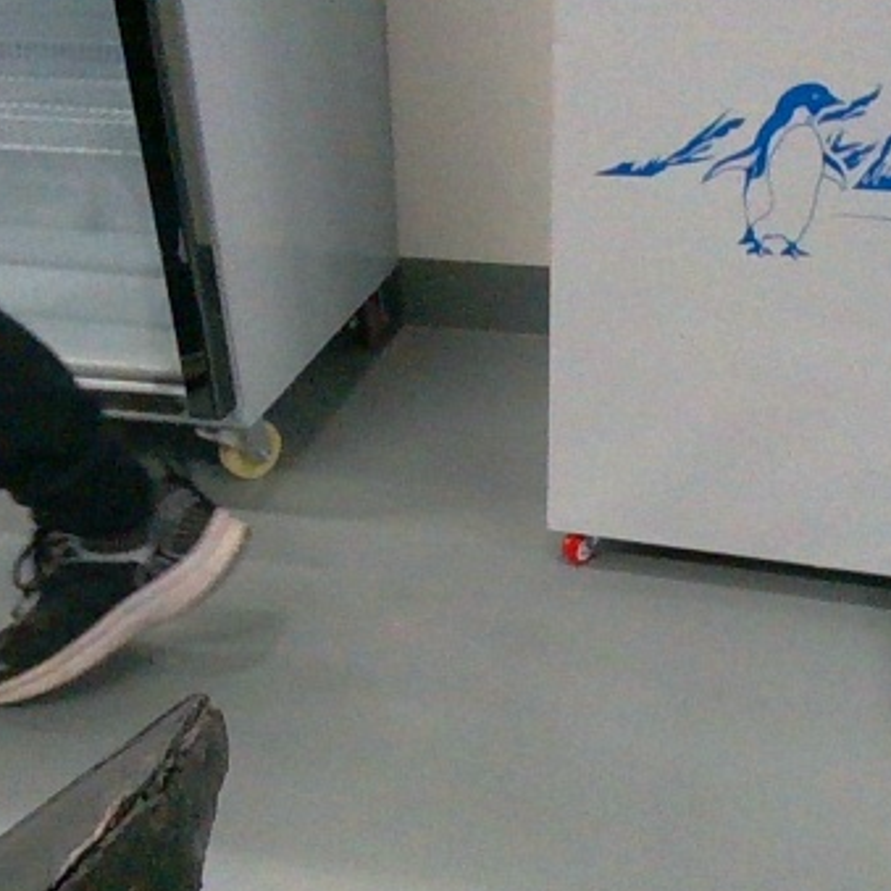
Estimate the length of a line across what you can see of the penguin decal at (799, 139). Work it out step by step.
Physical span ≈ 11.5 cm
Edge pixels: (744, 231), (830, 90)
Span in the image = √((830 − 744)² + (231 − 90)²) = 165 px
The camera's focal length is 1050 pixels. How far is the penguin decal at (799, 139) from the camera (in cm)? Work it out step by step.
Distance from the camera = focal length × physical span / span in the image = 1050 × 11.5 / 165 = 73.2 cm
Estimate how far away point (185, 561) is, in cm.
91.6
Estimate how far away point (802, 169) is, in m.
0.774
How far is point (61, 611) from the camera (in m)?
0.893
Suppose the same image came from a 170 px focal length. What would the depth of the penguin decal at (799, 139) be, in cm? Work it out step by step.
Distance from the camera = focal length × physical span / span in the image = 170 × 11.5 / 165 = 11.8 cm
